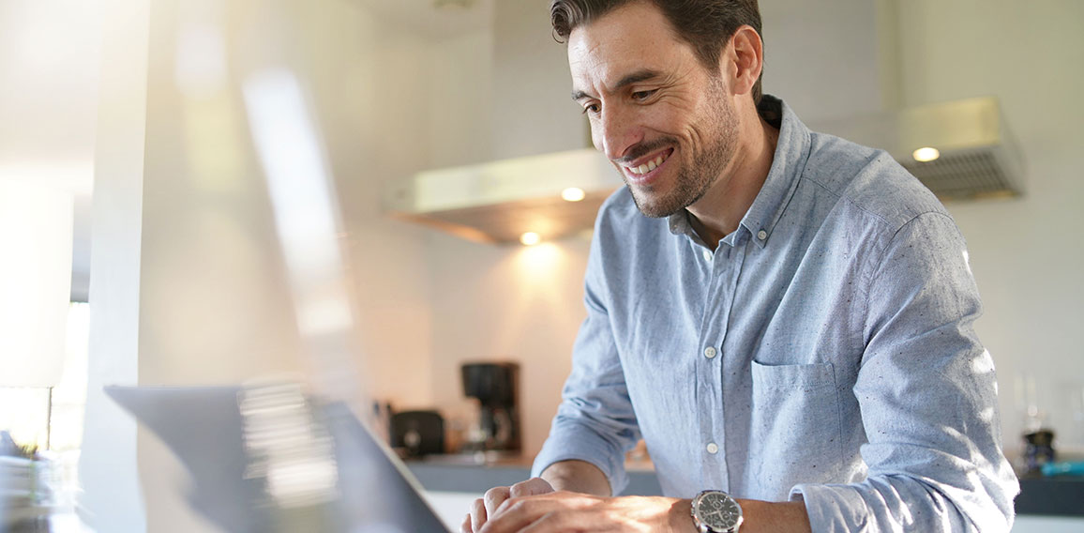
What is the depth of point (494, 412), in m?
3.170
